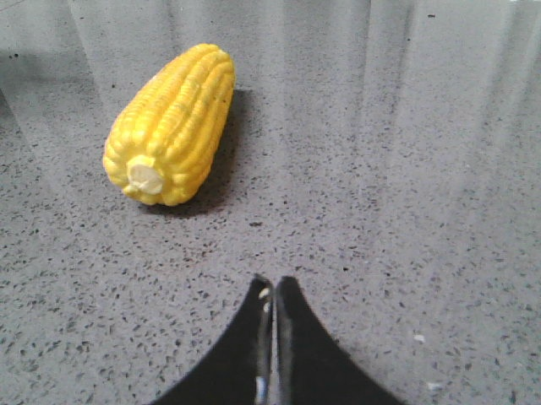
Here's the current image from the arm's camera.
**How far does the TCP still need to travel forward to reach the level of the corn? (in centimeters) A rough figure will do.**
8 cm

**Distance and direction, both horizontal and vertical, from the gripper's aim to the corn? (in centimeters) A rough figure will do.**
5 cm to the left, then 3 cm up

